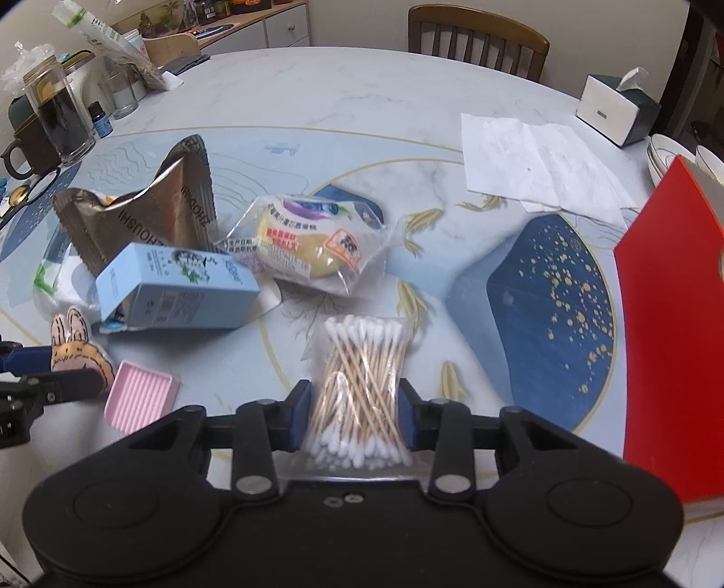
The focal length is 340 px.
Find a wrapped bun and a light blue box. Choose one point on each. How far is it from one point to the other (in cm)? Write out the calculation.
Wrapped bun: at (311, 240), depth ~ 15.3 cm
Light blue box: at (176, 289), depth ~ 13.0 cm
Gap in the image plane ~ 6.2 cm
Depth gap = 15.3 - 13.0 = 2.3 cm
Straight-line distance = sqrt(gap in the image plane**2 + depth gap**2) = sqrt(6.2**2 + 2.3**2) = 6.6 cm
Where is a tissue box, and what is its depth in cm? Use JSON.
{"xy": [616, 109], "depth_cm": 27.2}
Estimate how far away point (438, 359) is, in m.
0.173
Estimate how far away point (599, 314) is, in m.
0.185
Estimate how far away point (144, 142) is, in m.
0.306
